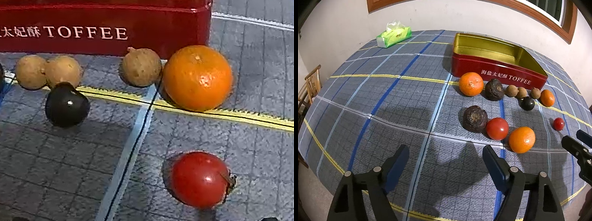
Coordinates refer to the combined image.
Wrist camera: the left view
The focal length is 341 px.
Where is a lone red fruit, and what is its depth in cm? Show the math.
Location: (199, 179)
Edges: (182, 203), (211, 154)
Span in the image = √((211 − 182)² + (203 − 154)²) = 57 px
Physical span ≈ 2.7 cm
Distance from the camera = focal length × physical span ÷ span in the image = 341 × 2.7 ÷ 57 = 16.2 cm
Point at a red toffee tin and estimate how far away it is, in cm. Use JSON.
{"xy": [69, 28], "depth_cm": 22.3}
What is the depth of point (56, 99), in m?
0.191
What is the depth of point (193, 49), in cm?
19.7
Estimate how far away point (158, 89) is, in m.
0.219
